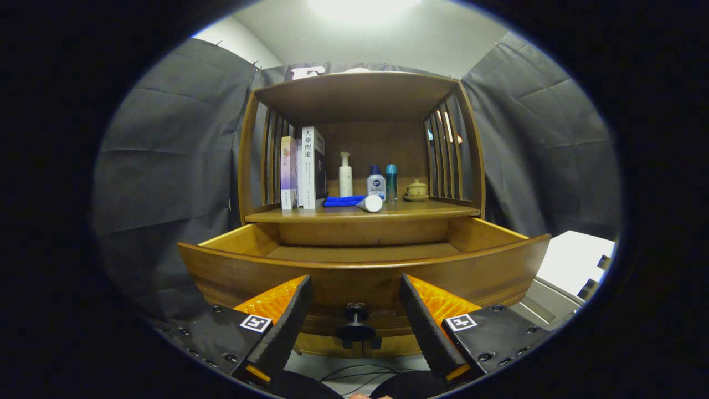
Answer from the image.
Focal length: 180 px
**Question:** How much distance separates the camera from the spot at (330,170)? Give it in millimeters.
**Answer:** Somewhere near 681mm.

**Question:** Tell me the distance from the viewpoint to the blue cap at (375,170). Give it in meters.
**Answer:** The depth is 0.572m.

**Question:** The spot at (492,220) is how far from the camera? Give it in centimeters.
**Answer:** 90.6cm or so.

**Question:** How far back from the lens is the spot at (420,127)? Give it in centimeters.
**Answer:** Roughly 65.6cm from the viewpoint.

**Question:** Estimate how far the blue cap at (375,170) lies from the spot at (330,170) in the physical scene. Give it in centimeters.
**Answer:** 19.7cm or so.

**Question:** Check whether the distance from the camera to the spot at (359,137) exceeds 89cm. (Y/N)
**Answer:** N

